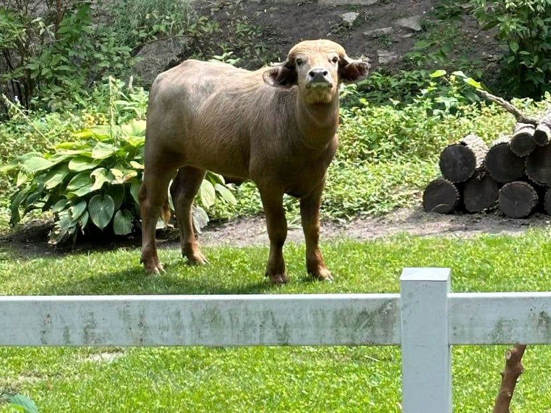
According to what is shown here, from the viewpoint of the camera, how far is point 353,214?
36.4ft

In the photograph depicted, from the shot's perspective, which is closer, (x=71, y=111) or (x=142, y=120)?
(x=142, y=120)

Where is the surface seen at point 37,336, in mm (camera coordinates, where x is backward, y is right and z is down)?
(-3723, -881, 481)

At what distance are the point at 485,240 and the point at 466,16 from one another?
30.8 feet

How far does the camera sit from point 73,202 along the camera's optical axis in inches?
422

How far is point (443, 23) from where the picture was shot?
55.3 feet

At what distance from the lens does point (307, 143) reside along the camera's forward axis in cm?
796

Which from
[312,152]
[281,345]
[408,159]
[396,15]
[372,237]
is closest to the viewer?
[281,345]

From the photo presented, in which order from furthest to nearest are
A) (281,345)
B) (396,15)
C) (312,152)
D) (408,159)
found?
(396,15), (408,159), (312,152), (281,345)

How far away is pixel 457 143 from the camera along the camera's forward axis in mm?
10755

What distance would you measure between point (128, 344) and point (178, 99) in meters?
5.50

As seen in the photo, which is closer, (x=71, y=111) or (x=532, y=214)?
(x=532, y=214)

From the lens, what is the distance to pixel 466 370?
612 centimetres

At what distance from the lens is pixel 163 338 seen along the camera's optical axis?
3.69 m

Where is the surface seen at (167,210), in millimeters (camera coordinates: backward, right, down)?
(-9867, -1053, 35)

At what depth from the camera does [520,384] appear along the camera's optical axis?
5.90 m

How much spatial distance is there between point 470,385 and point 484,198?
4982 mm

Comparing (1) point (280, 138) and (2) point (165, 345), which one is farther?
(1) point (280, 138)

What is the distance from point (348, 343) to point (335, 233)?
6.99 metres

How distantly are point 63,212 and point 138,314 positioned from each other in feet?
23.7

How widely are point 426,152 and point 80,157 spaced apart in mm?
4439

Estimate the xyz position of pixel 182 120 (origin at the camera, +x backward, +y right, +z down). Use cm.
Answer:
(-891, -82, -76)

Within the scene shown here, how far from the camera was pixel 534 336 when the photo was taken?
345cm
